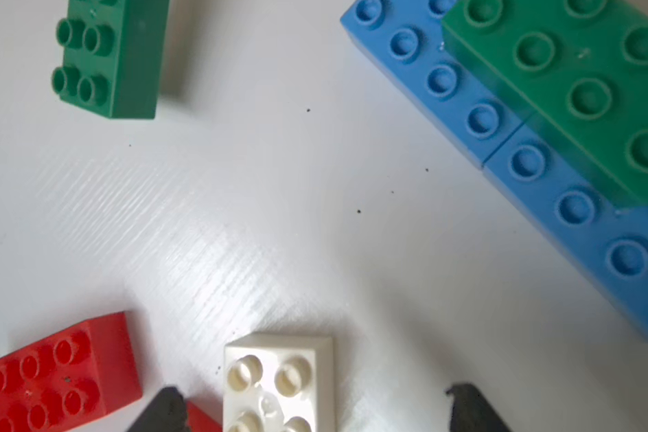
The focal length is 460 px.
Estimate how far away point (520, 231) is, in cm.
14.4
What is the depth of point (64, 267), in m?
0.19
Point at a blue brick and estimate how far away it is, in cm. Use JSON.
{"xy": [392, 20], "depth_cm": 14.6}
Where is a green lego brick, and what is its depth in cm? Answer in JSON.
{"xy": [603, 83], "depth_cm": 11.1}
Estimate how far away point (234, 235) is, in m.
0.17
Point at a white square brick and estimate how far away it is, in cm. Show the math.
Pixel: (279, 398)
Endpoints: (223, 400), (333, 403)
Size in the image = √((333 - 223)² + (403 - 400)²) = 110 px
Physical size ≈ 3.5 cm
Depth = focal length × physical size / size in the image = 460 × 3.5 / 110 = 14.6 cm
